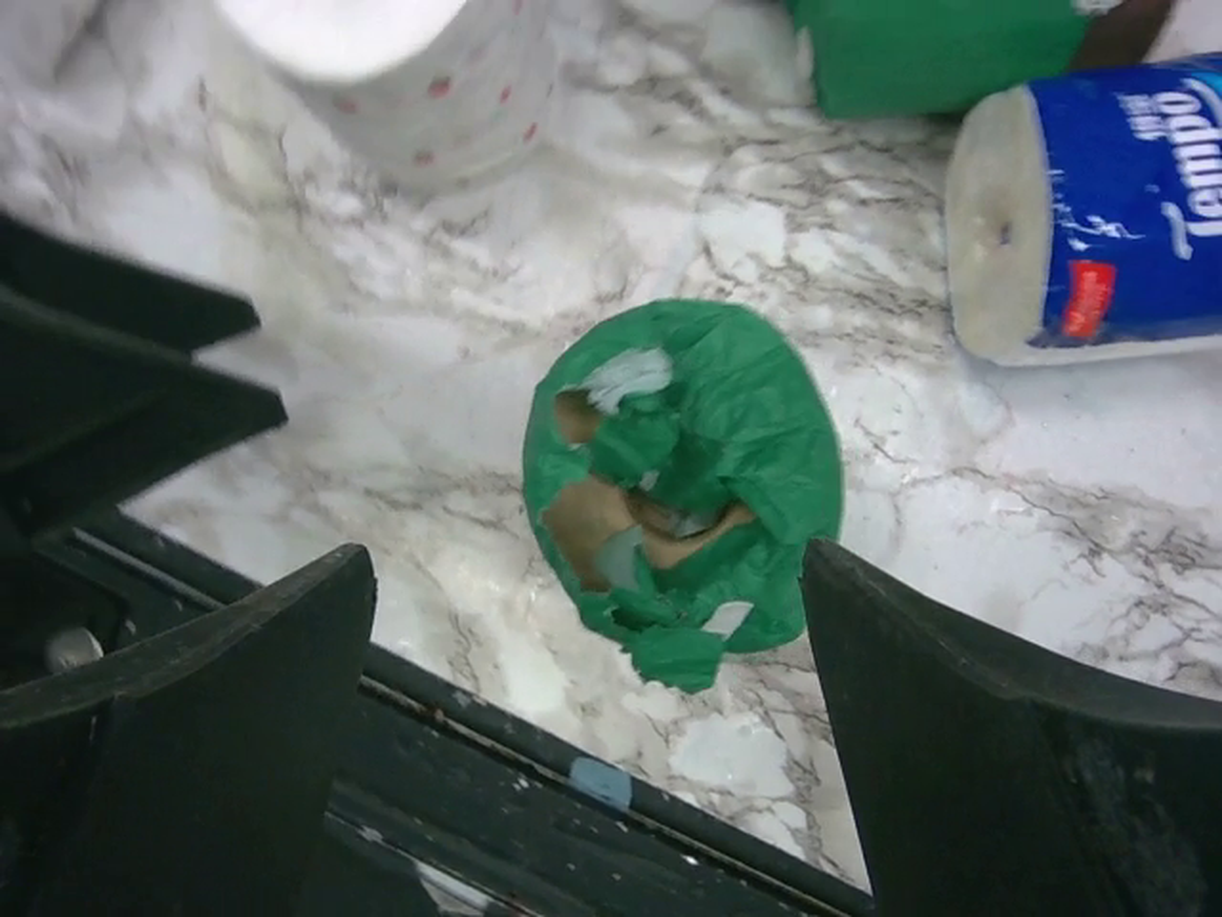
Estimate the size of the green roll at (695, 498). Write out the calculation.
True span: about 11.2 cm
Edge pixels: (599, 326), (777, 644)
Span in pixels = sqrt((777 - 599)^2 + (644 - 326)^2) = 364 px
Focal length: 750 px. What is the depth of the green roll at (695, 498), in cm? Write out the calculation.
Depth = focal length * true span / span in pixels = 750 * 11.2 / 364 = 23.1 cm
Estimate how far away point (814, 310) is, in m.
0.353
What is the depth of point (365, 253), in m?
0.376
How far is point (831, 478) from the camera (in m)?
0.227
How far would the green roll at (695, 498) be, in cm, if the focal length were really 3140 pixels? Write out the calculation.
Depth = focal length * true span / span in pixels = 3140 * 11.2 / 364 = 96.6 cm
